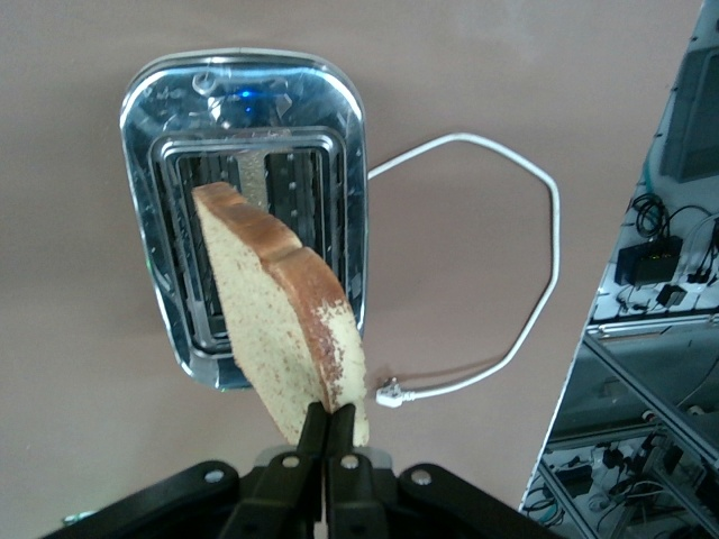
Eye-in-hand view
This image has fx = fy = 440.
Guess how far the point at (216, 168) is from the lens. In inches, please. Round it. 11 in
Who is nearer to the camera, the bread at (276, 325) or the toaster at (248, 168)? The bread
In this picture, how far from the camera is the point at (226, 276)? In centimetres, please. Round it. 19 cm
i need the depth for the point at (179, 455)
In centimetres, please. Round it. 61 cm
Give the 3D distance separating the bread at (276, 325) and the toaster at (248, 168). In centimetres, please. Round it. 15 cm
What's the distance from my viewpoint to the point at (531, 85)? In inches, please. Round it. 19 in
